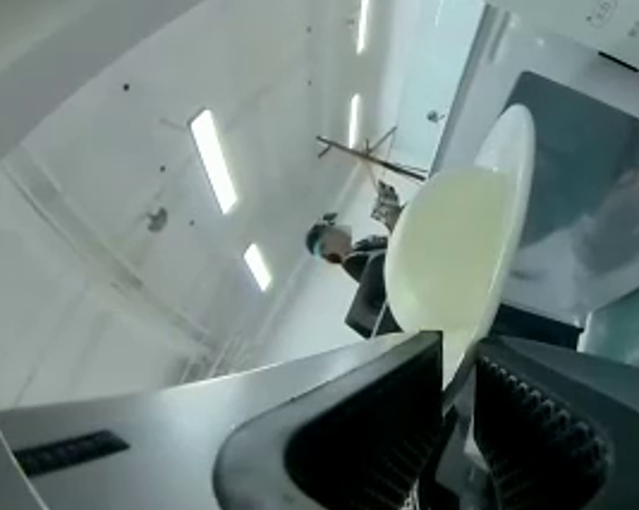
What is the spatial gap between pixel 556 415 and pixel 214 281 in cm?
525.8

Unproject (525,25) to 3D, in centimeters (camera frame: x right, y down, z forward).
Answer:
(8.9, -10.6, 12.6)

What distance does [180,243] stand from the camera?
14.213 ft

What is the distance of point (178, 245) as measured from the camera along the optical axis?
4310 millimetres

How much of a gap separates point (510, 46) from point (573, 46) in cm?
3.2

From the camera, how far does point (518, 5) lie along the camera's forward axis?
9.9 cm

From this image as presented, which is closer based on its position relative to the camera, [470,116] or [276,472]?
[276,472]

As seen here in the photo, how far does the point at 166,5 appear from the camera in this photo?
1.23 m

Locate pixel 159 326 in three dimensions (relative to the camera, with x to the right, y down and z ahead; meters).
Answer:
(-1.823, 0.835, 4.415)

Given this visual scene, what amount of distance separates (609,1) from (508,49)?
6.6 centimetres

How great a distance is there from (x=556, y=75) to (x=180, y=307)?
493.3 centimetres

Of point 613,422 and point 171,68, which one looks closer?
point 613,422

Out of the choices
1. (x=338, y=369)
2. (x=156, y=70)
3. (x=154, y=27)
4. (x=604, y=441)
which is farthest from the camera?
(x=156, y=70)

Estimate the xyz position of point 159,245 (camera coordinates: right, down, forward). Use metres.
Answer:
(-1.671, -0.054, 4.018)

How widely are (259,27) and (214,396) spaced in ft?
14.52

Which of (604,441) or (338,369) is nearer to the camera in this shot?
(604,441)

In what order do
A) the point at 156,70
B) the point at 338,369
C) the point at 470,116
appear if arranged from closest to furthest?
the point at 338,369, the point at 470,116, the point at 156,70

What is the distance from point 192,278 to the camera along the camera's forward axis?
15.557 ft

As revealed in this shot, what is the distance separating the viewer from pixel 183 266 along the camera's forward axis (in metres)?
4.51

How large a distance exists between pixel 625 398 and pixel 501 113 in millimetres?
171

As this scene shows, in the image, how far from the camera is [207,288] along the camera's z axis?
503.8 centimetres

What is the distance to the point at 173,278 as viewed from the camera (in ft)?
14.52

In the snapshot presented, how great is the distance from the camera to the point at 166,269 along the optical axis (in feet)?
13.99
